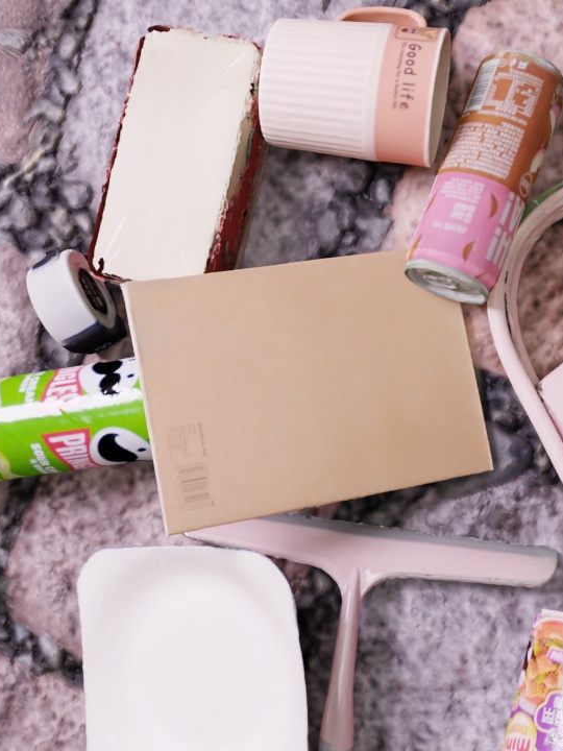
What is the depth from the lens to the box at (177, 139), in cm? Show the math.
Opposite edges: (219, 35), (158, 278)
True span across the line of sight ≈ 16.1 cm
Span in the image = √((219 − 158)² + (278 − 35)²) = 251 px
Focal length ≈ 960 px
Depth = focal length × true span / span in the image = 960 × 16.1 / 251 = 61.6 cm
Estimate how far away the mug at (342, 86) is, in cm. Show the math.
Opposite edges: (258, 86), (447, 86)
True span across the line of sight ≈ 12.0 cm
Span in the image = 447 − 258 = 189 px
Depth = focal length × true span / span in the image = 960 × 12.0 / 189 = 61.0 cm
